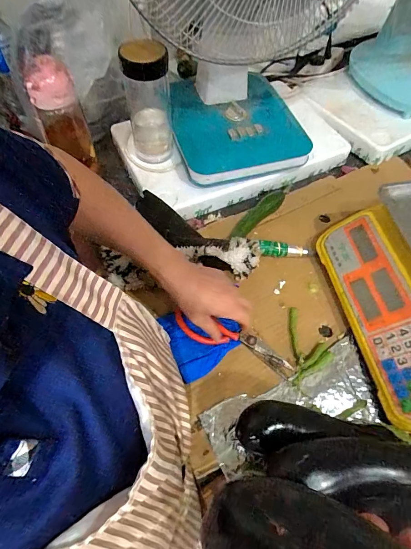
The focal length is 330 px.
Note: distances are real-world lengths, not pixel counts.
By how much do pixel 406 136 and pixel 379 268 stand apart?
1.386 feet

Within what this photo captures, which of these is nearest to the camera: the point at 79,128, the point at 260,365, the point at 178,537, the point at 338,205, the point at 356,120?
the point at 178,537

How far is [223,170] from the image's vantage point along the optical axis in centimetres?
59.3

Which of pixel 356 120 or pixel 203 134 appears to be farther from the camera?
pixel 356 120

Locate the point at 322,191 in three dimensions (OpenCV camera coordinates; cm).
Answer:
(23.8, -16.8, 66.3)

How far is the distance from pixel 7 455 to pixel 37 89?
1.680ft

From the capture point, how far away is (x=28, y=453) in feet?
0.60

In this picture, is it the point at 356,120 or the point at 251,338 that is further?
the point at 356,120

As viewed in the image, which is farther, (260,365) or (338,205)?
(338,205)

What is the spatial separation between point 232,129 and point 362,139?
31.2 cm

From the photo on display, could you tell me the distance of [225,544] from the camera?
7.72 inches

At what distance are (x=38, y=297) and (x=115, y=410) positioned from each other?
9.5 centimetres

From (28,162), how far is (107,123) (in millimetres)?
432

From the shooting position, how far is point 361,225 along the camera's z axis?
52.4 centimetres

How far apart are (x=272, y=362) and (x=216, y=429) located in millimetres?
121

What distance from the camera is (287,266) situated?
22.32 inches

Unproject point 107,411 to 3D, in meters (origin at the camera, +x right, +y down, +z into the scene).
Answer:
(-0.068, 0.095, 0.226)

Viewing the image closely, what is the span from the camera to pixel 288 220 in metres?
0.65

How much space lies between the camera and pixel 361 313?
47.6 centimetres

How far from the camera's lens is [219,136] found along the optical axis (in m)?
0.61

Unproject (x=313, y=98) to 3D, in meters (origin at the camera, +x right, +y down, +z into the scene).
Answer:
(0.266, -0.432, 0.800)

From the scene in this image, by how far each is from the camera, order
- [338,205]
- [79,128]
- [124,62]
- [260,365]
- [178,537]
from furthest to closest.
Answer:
[338,205], [79,128], [124,62], [260,365], [178,537]

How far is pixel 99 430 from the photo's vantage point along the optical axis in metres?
0.22
